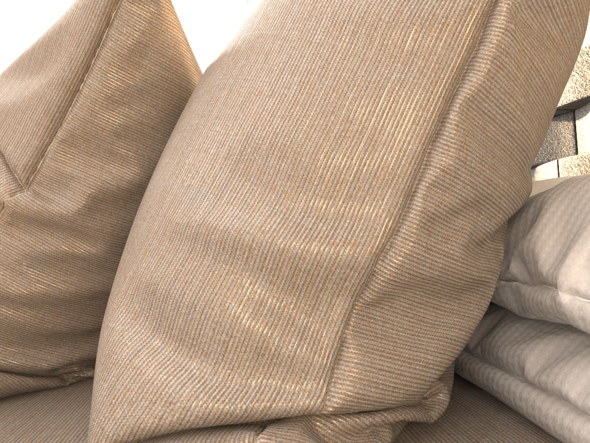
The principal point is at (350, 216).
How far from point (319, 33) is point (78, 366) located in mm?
451

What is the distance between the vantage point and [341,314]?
29 cm

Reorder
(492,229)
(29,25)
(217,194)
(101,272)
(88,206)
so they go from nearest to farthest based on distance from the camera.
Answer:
(217,194)
(492,229)
(88,206)
(101,272)
(29,25)

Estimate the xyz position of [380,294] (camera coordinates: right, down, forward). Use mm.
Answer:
(18, 46, 302)

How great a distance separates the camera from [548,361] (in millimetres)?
345

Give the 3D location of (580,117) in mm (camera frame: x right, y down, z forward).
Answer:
(461, -197, 1016)

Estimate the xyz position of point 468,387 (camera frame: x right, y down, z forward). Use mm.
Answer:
(106, 155, 459)

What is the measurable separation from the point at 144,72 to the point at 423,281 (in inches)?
12.5

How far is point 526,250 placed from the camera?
1.21 feet

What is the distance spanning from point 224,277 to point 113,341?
0.26 ft

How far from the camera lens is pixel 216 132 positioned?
33 cm

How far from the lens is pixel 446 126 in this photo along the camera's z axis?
0.99 feet

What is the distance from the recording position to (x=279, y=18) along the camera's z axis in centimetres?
34

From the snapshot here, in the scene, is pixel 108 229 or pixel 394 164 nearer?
pixel 394 164

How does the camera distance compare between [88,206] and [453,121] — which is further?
[88,206]

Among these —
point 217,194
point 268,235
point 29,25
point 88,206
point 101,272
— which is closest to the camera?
point 268,235

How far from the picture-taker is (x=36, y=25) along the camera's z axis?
9.62ft

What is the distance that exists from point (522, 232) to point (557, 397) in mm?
129

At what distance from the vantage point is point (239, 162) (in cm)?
32

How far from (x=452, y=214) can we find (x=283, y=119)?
120mm

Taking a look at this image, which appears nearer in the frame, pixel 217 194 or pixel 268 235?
pixel 268 235

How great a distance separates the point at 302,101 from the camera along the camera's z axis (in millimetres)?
312

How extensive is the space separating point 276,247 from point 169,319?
0.08 meters
